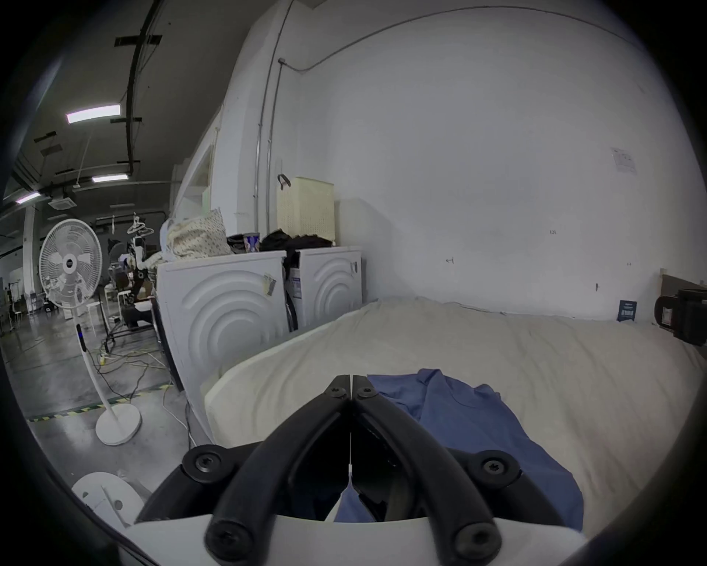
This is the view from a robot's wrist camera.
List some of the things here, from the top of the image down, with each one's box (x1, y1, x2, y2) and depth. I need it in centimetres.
1. patterned fabric bag: [166, 208, 233, 260]; 65.7 cm
2. black cloth: [260, 229, 333, 331]; 118.7 cm
3. white washing machine: [286, 247, 362, 329]; 119.2 cm
4. white washing machine: [157, 251, 288, 437]; 68.7 cm
5. blue shirt: [336, 369, 583, 531]; 33.6 cm

